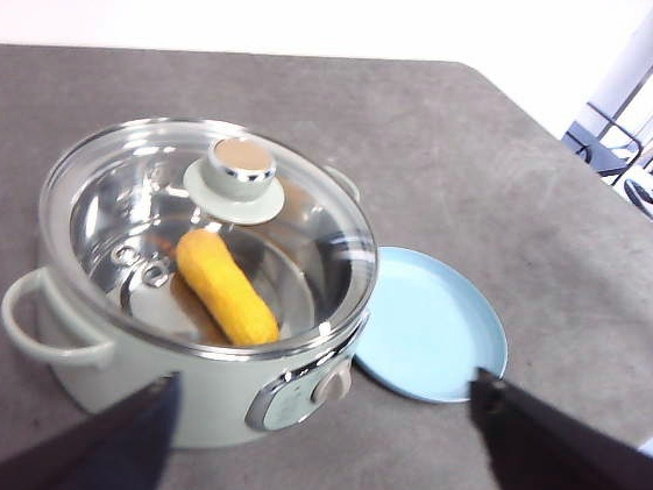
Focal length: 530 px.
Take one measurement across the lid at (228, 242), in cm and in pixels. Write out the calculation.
Physical size ≈ 23.5 cm
Endpoints: (41, 196), (374, 279)
Apparent size = √((374 - 41)² + (279 - 196)²) = 343 px
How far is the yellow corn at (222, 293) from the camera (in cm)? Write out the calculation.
Physical size ≈ 4.0 cm
Endpoints: (204, 306), (246, 276)
Apparent size = √((246 - 204)² + (306 - 276)²) = 52 px
Depth = focal length · physical size / apparent size = 530 · 4.0 / 52 = 40.8 cm
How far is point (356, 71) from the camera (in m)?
0.958
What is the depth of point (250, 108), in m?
0.764
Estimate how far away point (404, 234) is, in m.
0.674
